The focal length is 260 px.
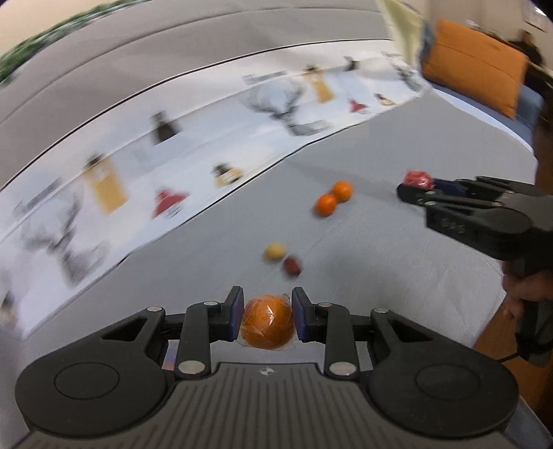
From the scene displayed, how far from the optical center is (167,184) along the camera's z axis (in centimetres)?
49.9

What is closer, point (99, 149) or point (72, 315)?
point (72, 315)

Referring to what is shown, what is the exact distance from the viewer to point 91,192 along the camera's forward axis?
431mm

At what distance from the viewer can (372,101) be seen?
2.324 feet

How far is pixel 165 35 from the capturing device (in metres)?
0.402

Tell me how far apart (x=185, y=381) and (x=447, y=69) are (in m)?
1.368

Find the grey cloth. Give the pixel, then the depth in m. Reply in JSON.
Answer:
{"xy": [397, 276], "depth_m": 0.321}

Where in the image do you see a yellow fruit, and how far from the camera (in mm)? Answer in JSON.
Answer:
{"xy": [275, 251], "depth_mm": 367}

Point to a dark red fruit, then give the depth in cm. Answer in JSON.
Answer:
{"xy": [292, 266], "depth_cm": 35.0}

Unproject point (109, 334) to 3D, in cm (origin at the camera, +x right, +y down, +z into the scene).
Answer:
(-5.6, 3.6, 7.1)

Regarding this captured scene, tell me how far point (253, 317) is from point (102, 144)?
49.2cm

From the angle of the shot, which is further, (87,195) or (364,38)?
(364,38)

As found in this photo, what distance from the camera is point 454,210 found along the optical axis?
15.1 cm

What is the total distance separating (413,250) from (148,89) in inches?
22.62

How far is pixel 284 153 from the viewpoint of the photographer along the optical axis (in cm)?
55.8

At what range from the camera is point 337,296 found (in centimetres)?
31.9

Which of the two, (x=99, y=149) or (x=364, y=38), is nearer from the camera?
(x=99, y=149)

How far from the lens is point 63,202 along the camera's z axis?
1.318ft

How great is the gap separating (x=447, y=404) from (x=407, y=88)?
1.045 meters

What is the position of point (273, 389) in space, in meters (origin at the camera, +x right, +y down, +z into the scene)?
(0.001, 0.037, 0.052)
